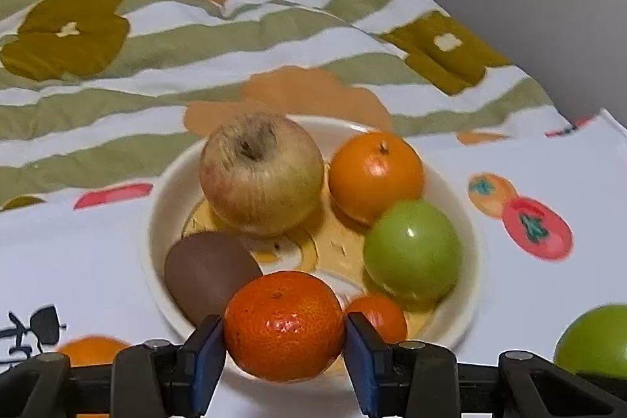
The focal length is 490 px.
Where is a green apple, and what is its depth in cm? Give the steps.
Pixel: (411, 252)
Opposite edges: (412, 200), (412, 301)
Span in pixels = 301 − 200 = 101 px
True span ≈ 5.5 cm
Depth = focal length × true span ÷ span in pixels = 490 × 5.5 ÷ 101 = 26.7 cm
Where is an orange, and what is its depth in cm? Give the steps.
Pixel: (284, 323)
Opposite edges: (224, 325), (342, 325)
Span in pixels = 342 − 224 = 118 px
True span ≈ 3.6 cm
Depth = focal length × true span ÷ span in pixels = 490 × 3.6 ÷ 118 = 14.9 cm
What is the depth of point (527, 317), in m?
0.281
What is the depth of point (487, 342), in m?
0.268
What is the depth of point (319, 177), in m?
0.279
